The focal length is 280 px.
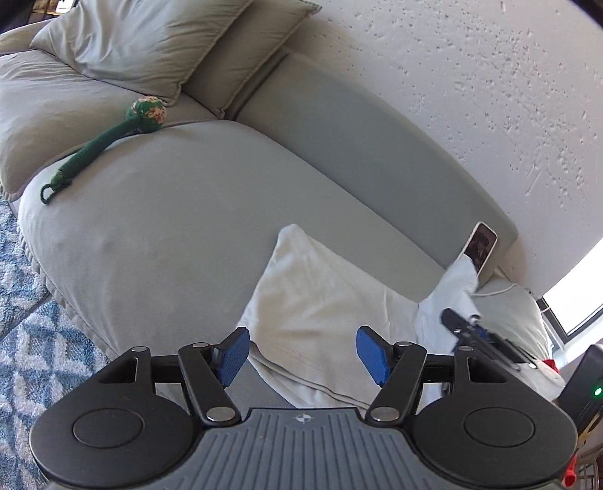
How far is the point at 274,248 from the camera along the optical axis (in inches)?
14.52

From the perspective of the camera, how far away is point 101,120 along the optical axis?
1.211 ft

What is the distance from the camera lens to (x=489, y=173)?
676 millimetres

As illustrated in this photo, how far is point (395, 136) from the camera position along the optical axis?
2.109ft

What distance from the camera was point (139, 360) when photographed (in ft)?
0.26

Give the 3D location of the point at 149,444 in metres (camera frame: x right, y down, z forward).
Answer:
(-0.033, 0.039, 0.044)

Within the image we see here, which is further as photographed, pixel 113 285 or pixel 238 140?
pixel 238 140

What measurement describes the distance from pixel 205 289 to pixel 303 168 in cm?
43.8

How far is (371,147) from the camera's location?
0.66m

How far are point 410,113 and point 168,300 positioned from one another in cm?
78.9

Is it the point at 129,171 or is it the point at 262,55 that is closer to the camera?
the point at 129,171

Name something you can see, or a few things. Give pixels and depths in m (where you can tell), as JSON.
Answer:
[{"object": "blue rug", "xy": [29, 320]}, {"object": "cream T-shirt", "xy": [320, 313], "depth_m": 0.319}, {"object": "grey sofa seat", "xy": [158, 225], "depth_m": 0.275}, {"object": "phone", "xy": [481, 250], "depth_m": 0.649}, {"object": "green knitted toy", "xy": [109, 139], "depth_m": 0.321}]

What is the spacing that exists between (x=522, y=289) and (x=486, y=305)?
0.23 m

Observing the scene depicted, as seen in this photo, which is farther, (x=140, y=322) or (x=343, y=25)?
(x=343, y=25)

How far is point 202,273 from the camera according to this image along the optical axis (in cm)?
26.9

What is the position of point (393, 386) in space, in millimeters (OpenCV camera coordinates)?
(25, 35, 72)

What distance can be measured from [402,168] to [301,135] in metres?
0.27

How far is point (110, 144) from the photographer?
13.06 inches
